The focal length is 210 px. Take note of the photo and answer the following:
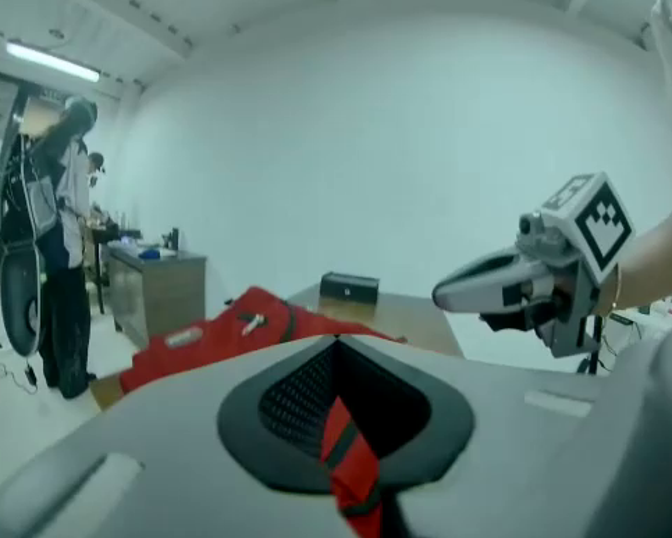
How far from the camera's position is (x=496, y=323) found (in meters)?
0.198

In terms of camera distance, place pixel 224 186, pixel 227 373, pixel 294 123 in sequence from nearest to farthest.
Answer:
pixel 227 373 < pixel 294 123 < pixel 224 186

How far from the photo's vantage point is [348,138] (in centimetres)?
97.6

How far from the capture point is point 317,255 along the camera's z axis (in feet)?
3.680

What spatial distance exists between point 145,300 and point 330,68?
1.800 metres

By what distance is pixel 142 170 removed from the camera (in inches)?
63.19

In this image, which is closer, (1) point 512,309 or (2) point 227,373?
(2) point 227,373

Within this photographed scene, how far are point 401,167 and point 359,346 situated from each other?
1030 millimetres

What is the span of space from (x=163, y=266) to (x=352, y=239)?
1150 mm

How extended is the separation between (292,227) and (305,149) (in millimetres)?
455

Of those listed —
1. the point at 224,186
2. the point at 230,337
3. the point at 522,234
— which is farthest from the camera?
the point at 224,186

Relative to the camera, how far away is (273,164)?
1127 mm

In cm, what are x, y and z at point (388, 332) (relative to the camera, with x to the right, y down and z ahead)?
(15.0, 18.4, 59.1)

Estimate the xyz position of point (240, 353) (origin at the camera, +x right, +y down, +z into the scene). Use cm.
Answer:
(-12.4, 11.4, 25.7)

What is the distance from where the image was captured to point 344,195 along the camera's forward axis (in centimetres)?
103.2

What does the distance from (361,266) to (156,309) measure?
1261 mm

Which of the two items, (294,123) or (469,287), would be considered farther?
(294,123)

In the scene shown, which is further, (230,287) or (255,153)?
(230,287)

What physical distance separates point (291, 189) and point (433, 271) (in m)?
0.869

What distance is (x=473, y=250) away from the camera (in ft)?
2.932

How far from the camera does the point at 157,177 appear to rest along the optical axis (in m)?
1.516

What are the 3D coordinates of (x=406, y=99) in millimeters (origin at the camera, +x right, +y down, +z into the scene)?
(382, -867, 851)

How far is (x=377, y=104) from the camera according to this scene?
2.950ft
